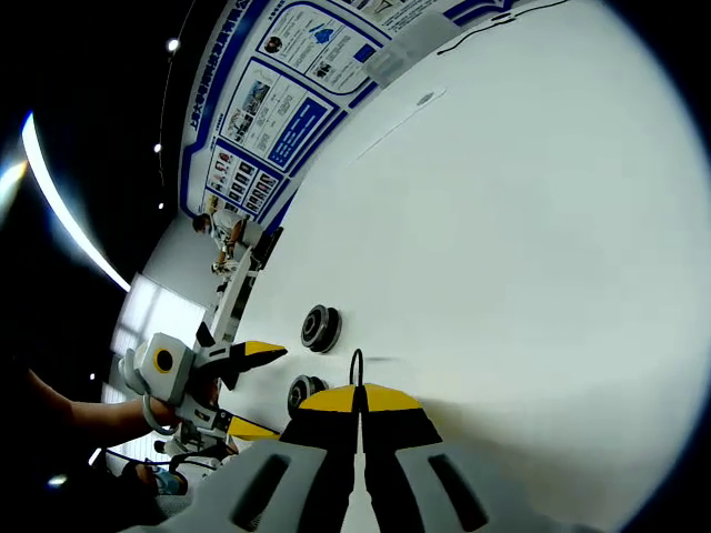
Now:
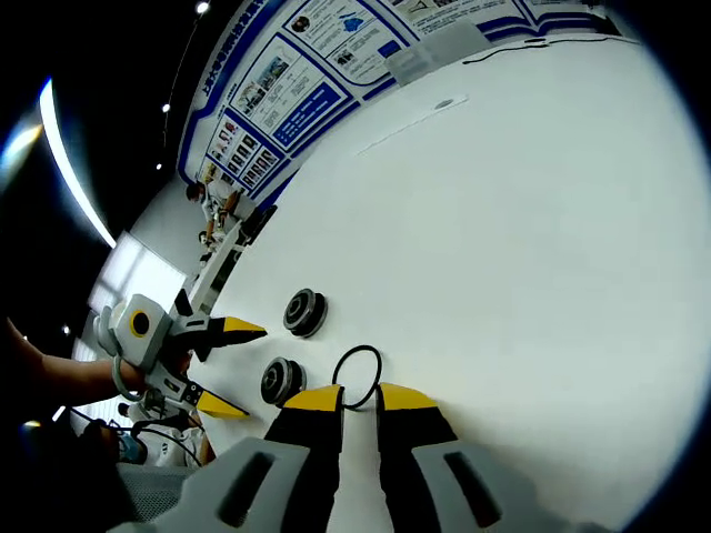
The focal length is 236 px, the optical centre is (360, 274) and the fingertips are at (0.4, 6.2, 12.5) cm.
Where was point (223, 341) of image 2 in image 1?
[247, 365]
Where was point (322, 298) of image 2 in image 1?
[335, 312]
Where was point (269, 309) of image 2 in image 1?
[287, 328]
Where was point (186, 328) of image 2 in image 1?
[209, 358]
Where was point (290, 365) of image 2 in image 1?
[312, 382]
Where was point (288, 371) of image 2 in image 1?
[310, 387]
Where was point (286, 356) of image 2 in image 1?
[307, 374]
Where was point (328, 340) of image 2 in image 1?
[345, 353]
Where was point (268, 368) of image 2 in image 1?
[292, 386]
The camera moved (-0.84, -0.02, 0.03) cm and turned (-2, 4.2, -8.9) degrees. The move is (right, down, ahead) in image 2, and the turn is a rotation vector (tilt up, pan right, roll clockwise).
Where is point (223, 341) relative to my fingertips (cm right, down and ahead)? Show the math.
Same point in image 1: (247, 365)
Lens distortion: too large to triangulate
Depth by eye ≈ 21.5 cm
Right of the camera ≈ -14.6 cm
Down from the camera ≈ 7.1 cm
Offset = (right, down, depth) - fingertips = (-14.6, 7.1, 21.5) - (0.4, 6.2, 12.5) = (-15.0, 0.9, 9.0) cm
Between the fingers? no
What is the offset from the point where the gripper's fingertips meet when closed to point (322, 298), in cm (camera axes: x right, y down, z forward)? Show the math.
Same point in image 1: (335, 312)
Lens distortion: small
Without the rotation = (335, 312) rotated by (2, -4.2, 8.9) degrees = (313, 298)
Parallax in x = 313 - 322 = -9 px, too small to triangulate
Depth by eye ≈ 20.4 cm
Right of the camera = (x - centre x) × depth / focal length = (322 - 360) × 20.4 / 236 = -3.3 cm
Down from the camera = (y - centre y) × depth / focal length = (298 - 274) × 20.4 / 236 = 2.1 cm
Offset = (right, down, depth) - fingertips = (-3.3, 2.1, 20.4) - (0.4, 6.2, 12.5) = (-3.7, -4.1, 7.9) cm
Between the fingers? no
